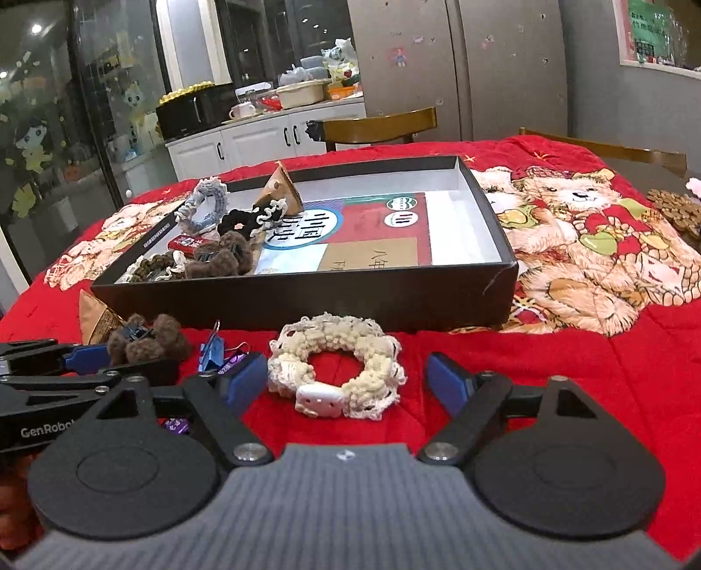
Pixel (555, 283) is how far from the camera in millimeters? Answer in JSON.
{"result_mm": 190}

which one closer to camera, pixel (256, 72) or pixel (453, 80)? Answer in JSON.
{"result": "pixel (453, 80)"}

Pixel (282, 42) — depth in millimeters? Answer in JSON.
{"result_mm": 1794}

Am I right that pixel (318, 33) is closer to the camera than pixel (464, 97), or not? Answer in JSON.
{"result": false}

Distance between pixel (318, 33) and pixel (282, 42) please
(Unit: millimeters) Answer in JSON.
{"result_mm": 273}

Along the viewing direction, how far away is pixel (584, 404) in millimeters? Answer in JSON.
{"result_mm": 66}

How far is it from pixel (256, 72) over to pixel (453, 80) in millimeters? Answer in JSON.
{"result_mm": 1527}

Determine the distance from pixel (555, 283) to pixel (464, 97). (Unit: millimeters) Answer in JSON.
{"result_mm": 1267}

